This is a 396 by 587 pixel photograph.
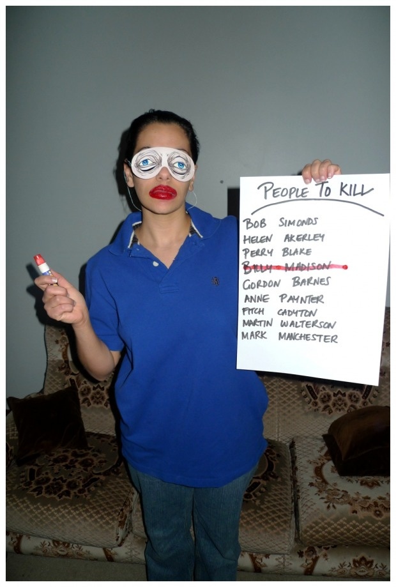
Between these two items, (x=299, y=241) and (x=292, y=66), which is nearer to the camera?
(x=299, y=241)

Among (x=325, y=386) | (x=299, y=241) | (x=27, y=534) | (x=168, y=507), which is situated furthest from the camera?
(x=325, y=386)

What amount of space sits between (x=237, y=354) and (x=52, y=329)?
1620mm

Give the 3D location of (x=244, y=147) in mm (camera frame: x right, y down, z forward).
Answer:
(276, -856, 2051)

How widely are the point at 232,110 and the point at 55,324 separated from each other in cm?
174

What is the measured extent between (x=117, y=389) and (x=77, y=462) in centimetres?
92

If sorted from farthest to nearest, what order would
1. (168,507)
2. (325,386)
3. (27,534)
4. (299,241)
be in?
(325,386)
(27,534)
(168,507)
(299,241)

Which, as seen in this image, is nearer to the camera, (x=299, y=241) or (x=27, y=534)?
(x=299, y=241)

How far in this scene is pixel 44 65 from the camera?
207 cm

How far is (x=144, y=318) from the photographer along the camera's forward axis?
108cm

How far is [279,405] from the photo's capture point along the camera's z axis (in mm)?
2061

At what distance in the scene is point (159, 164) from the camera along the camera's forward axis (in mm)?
1092

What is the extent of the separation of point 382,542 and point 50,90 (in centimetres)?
293

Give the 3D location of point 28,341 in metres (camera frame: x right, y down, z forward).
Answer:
(-1.24, 0.35, 2.55)

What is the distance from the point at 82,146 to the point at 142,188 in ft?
4.30

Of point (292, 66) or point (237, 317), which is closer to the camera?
point (237, 317)

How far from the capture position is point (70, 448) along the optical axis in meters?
1.94

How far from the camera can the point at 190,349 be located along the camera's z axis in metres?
1.08

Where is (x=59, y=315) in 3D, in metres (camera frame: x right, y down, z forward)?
(-0.40, 0.06, 1.01)

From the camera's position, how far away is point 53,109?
2127 mm

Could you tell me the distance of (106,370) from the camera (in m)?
1.25

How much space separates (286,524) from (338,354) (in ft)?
3.36

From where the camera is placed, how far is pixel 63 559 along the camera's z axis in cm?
186
